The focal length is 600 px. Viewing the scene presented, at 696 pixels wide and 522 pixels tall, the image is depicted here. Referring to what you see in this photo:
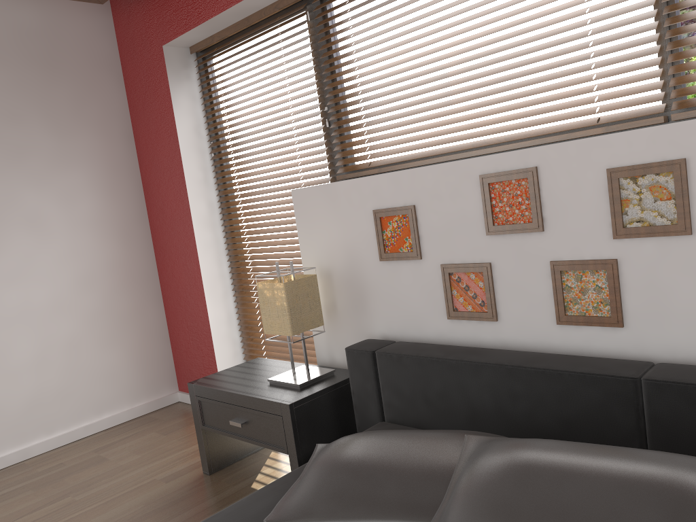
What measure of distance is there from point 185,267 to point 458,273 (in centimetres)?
198

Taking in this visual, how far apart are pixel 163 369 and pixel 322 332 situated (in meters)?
1.77

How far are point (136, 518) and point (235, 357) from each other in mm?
1308

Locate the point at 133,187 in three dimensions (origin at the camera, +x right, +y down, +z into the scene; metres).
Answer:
(-1.32, -0.45, 3.70)

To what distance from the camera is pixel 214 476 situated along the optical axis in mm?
2670

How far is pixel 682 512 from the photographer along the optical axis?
104 cm

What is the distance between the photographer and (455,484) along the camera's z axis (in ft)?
4.66

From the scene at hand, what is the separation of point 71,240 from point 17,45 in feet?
3.55

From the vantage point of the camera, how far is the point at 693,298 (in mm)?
1603

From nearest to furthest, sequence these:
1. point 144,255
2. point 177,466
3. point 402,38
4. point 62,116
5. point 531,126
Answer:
1. point 531,126
2. point 402,38
3. point 177,466
4. point 62,116
5. point 144,255

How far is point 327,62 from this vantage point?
8.99 feet

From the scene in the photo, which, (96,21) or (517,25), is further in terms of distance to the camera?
(96,21)

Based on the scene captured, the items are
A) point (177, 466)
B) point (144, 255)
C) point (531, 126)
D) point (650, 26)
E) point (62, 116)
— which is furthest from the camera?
point (144, 255)

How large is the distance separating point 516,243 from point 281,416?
3.44 ft

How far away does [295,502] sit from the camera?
5.14 feet

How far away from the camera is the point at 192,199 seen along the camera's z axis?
3425 mm

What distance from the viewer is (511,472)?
1.26 meters

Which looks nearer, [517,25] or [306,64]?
[517,25]

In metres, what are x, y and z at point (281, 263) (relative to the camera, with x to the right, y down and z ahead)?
(-0.36, 0.01, 3.21)

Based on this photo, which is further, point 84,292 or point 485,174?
point 84,292

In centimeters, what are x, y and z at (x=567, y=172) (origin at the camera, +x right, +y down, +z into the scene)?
(65, -26, 178)

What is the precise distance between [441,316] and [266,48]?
1.67 meters

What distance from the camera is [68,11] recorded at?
3.45 meters
